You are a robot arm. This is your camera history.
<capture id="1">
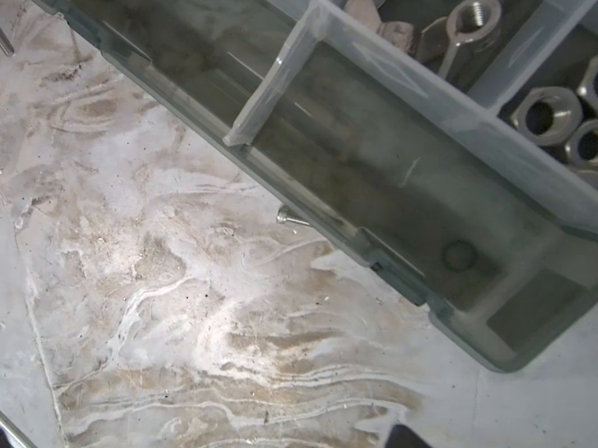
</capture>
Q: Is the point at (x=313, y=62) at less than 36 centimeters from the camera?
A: Yes.
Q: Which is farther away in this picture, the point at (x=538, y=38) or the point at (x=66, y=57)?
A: The point at (x=66, y=57).
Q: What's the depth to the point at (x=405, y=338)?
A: 23.1 centimeters.
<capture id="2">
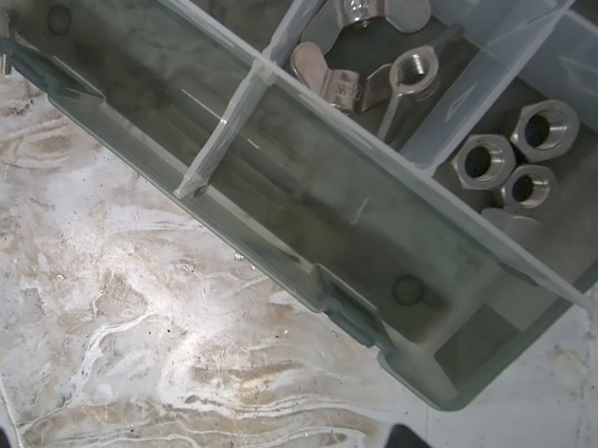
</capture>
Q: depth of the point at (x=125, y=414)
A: 23.2 centimeters.
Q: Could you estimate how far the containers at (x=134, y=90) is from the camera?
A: 20.1 centimeters.
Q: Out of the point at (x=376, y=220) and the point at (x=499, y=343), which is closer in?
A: The point at (x=499, y=343).
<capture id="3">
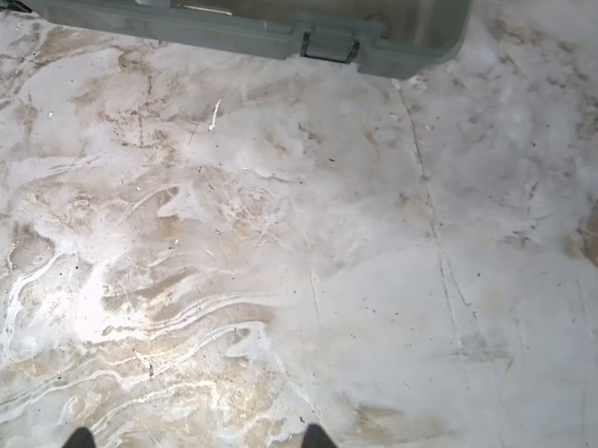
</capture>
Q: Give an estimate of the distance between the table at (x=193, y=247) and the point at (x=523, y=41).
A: 20.7 centimeters.
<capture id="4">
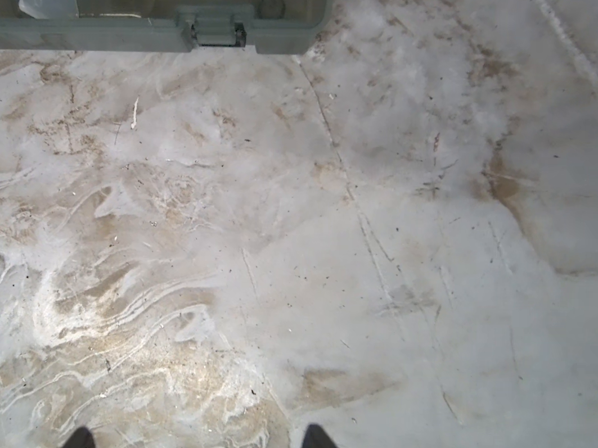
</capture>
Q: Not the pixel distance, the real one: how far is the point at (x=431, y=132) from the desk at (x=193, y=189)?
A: 13.9 centimeters.
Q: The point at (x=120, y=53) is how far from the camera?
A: 22.1 centimeters.
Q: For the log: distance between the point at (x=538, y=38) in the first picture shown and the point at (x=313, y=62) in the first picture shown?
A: 9.1 centimeters.
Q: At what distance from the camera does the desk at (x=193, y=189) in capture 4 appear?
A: 23.0 centimeters.
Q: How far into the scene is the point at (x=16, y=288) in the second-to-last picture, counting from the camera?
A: 22.2 centimeters.
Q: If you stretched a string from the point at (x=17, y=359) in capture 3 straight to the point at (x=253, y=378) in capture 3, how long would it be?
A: 16.7 centimeters.
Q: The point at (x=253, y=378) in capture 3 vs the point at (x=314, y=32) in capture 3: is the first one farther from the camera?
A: Yes.
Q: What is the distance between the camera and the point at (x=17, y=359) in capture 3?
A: 22.5 centimeters.
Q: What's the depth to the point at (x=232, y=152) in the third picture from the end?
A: 20.9 centimeters.
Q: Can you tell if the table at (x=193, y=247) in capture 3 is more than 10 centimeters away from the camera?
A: Yes.
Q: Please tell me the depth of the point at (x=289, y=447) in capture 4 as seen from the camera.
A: 24.6 centimeters.
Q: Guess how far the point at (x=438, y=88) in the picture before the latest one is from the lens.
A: 23.7 centimeters.
